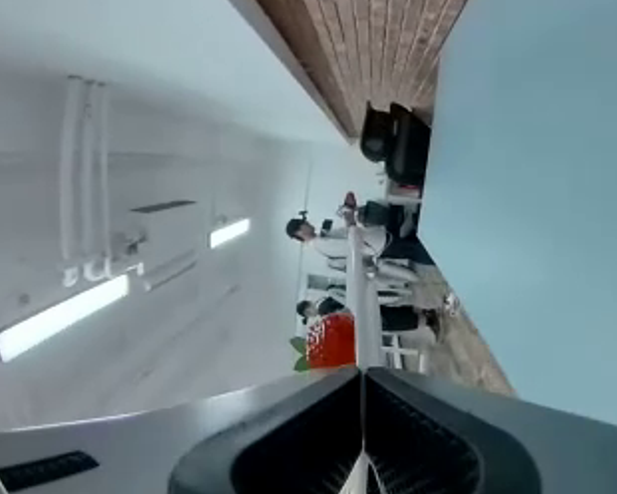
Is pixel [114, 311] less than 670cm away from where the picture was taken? Yes
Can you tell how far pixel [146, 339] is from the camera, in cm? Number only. 353.3
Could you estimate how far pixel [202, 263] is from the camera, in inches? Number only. 177.8
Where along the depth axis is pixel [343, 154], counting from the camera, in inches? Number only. 191.6
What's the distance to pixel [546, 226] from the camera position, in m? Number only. 0.291
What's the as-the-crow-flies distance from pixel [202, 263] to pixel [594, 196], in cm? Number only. 470.5
